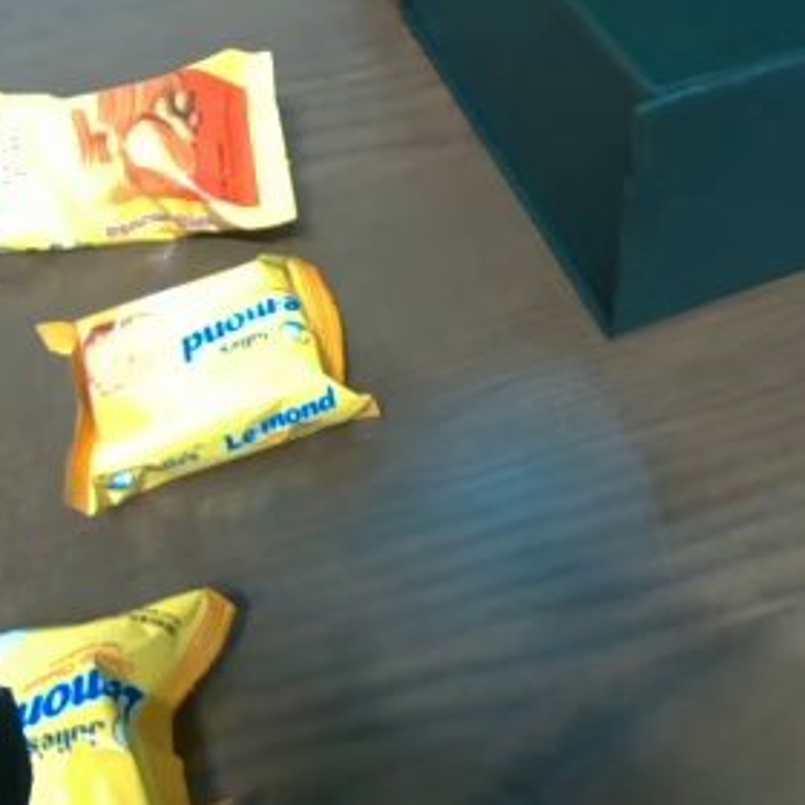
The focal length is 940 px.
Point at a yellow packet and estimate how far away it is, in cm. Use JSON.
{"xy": [142, 162], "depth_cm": 28.0}
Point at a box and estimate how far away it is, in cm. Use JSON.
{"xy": [769, 73], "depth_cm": 20.3}
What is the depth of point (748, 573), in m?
0.22
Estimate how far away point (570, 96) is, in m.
0.23
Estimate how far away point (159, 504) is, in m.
0.24
